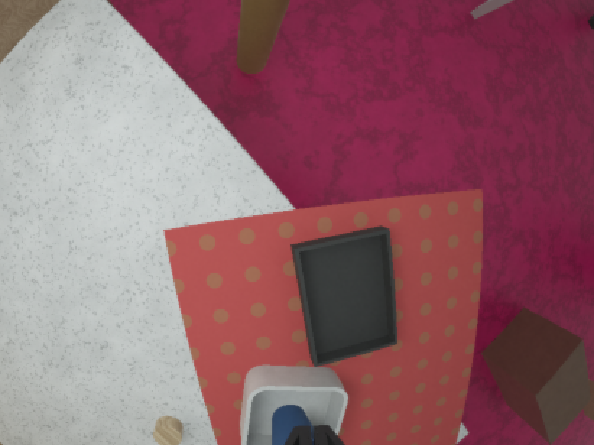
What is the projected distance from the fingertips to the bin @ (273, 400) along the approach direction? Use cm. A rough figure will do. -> Around 32 cm forward.
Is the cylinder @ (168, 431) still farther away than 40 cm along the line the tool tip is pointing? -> no
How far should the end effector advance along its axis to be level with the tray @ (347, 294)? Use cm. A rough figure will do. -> 33 cm ahead.
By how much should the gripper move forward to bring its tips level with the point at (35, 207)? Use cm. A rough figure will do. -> Around 26 cm forward.
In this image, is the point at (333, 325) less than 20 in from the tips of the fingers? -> yes
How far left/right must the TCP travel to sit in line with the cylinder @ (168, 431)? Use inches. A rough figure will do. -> For the cylinder @ (168, 431): 7 in to the left.
